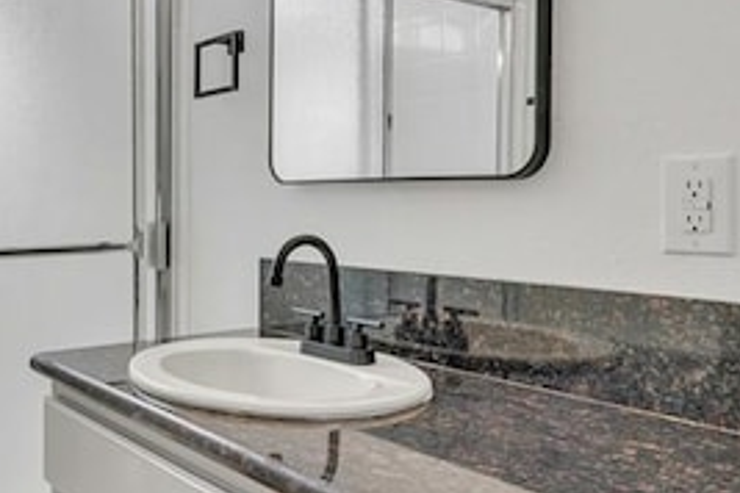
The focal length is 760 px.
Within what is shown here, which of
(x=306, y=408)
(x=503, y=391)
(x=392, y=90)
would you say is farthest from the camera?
(x=392, y=90)

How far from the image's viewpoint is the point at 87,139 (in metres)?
1.80

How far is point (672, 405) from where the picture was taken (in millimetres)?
1117

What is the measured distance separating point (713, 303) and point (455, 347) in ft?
1.29

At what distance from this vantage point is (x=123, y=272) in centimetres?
190

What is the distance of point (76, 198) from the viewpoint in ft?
5.88

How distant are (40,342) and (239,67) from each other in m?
0.82

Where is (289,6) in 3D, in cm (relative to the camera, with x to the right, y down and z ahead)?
(-18, -52, 162)

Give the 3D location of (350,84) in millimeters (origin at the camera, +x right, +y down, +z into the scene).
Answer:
(-50, -322, 1515)

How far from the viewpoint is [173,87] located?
194 cm

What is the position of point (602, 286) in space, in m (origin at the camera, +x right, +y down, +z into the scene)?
(0.31, 0.05, 1.19)

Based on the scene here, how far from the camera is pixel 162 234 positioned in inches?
76.6

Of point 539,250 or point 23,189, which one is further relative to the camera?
point 23,189

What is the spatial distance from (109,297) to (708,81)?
1.39m

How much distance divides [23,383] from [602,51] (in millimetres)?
1424

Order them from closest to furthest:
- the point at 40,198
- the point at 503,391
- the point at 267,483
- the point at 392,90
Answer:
the point at 267,483 → the point at 503,391 → the point at 392,90 → the point at 40,198

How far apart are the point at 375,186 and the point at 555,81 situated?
39cm

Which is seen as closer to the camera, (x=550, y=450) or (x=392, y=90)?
(x=550, y=450)

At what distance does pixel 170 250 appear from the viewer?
6.44 feet

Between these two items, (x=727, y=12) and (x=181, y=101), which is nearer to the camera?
(x=727, y=12)

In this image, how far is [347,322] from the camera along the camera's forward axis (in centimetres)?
149

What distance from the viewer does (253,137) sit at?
1751 mm

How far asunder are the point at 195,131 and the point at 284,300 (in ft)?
1.85
